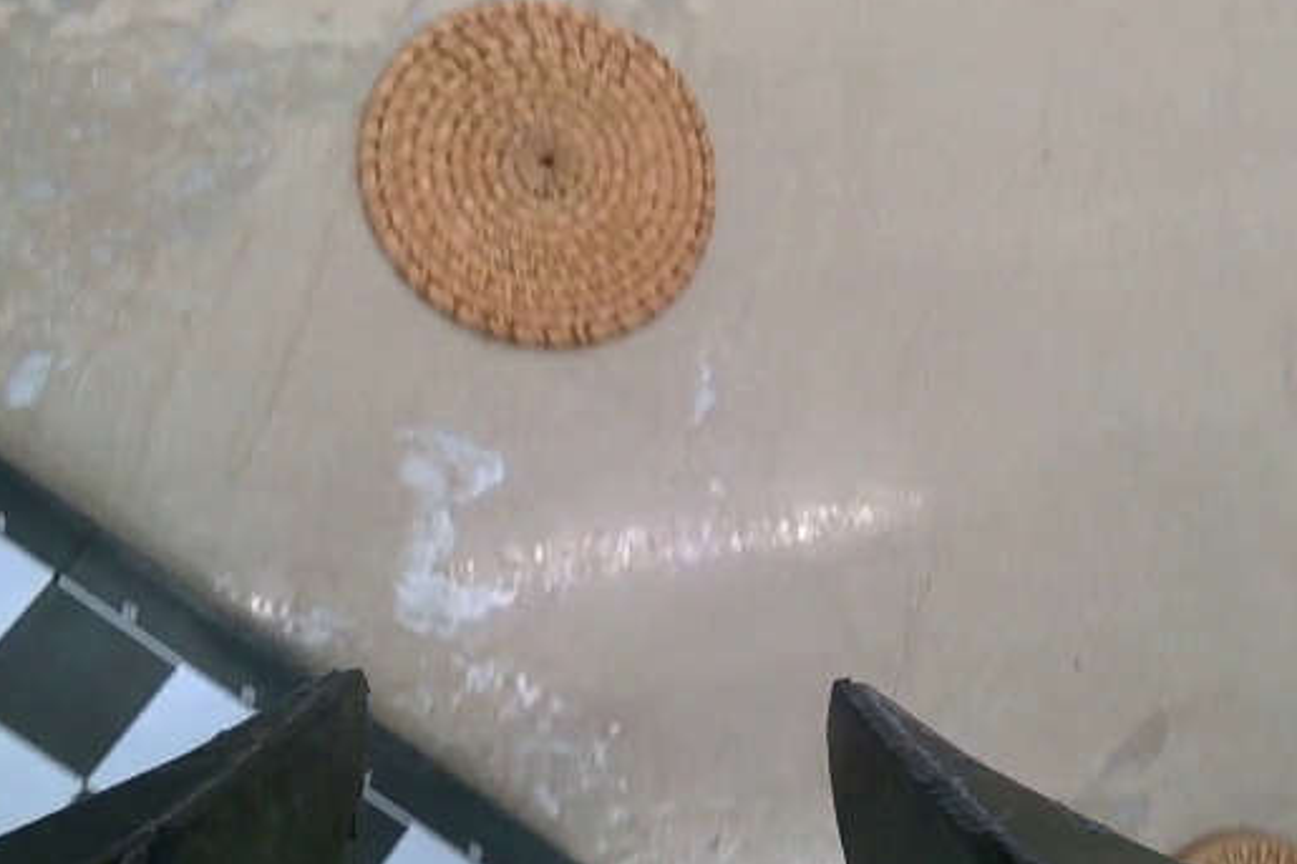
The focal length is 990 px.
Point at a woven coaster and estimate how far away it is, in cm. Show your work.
Position in the image: (537, 152)
Edge pixels: (361, 173), (713, 173)
Span in pixels = 713 - 361 = 352 px
True span ≈ 10.6 cm
Depth = focal length * true span / span in pixels = 990 * 10.6 / 352 = 29.8 cm
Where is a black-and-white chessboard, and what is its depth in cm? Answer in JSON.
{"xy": [16, 663], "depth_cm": 23.5}
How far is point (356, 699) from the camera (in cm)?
14.2
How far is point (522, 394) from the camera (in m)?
0.290
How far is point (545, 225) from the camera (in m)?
0.291
